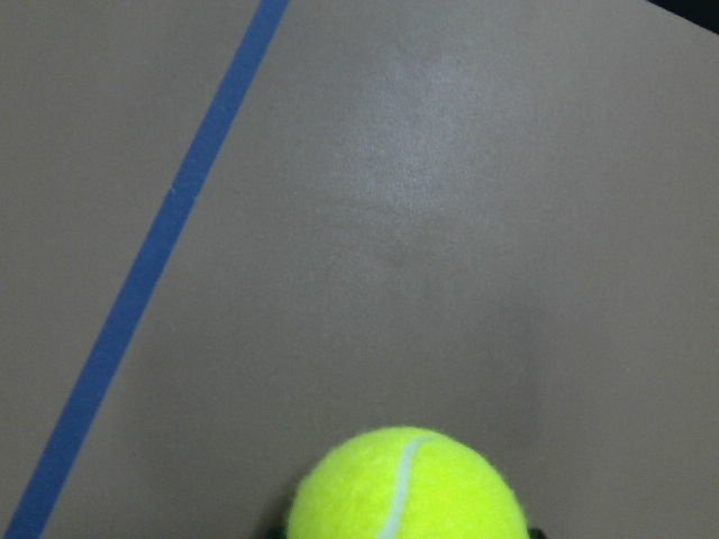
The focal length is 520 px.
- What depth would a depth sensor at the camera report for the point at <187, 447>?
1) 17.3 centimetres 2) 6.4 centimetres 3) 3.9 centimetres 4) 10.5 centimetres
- 1
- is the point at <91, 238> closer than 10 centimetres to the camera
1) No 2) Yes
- 1
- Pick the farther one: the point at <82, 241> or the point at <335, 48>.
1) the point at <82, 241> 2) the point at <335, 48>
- 2
